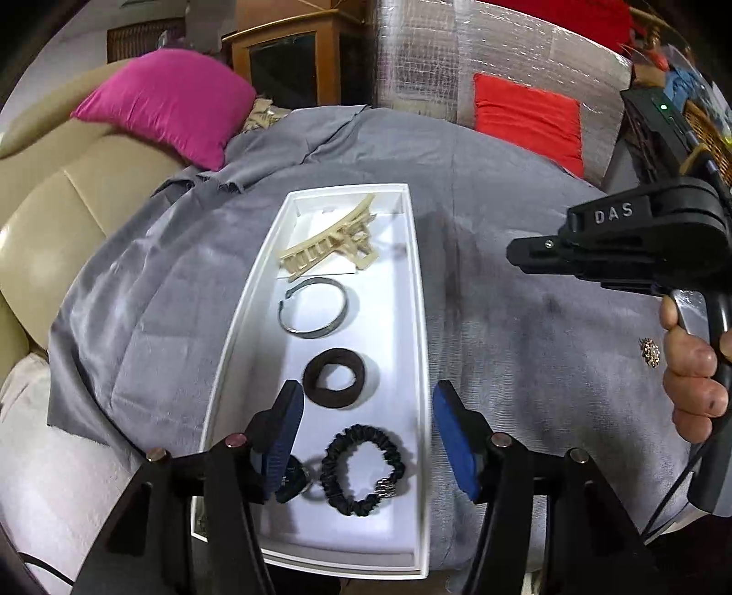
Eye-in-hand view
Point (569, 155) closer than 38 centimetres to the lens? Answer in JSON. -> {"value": false}
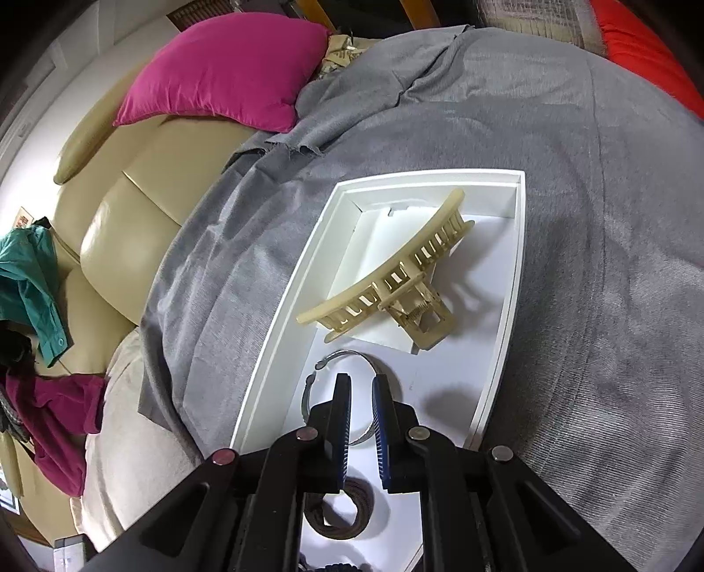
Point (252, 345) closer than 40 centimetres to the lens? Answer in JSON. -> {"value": true}
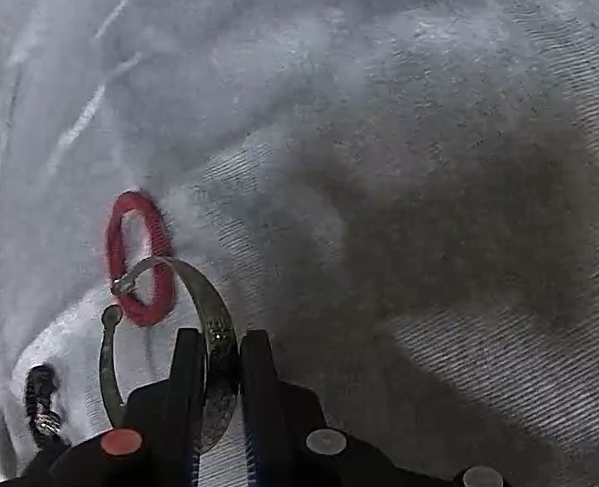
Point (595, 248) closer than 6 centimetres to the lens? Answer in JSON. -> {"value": false}
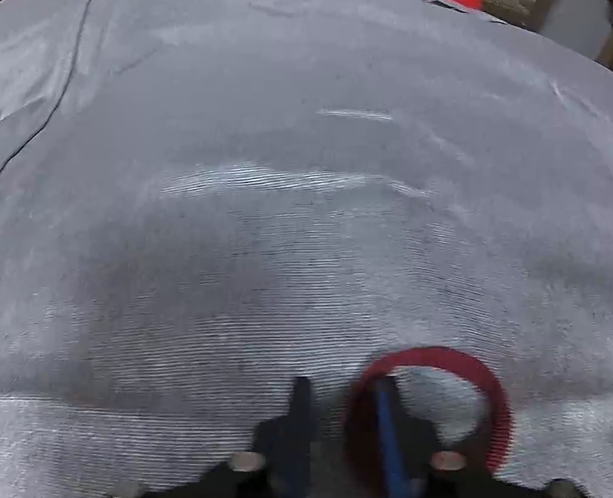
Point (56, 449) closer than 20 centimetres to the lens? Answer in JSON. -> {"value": true}
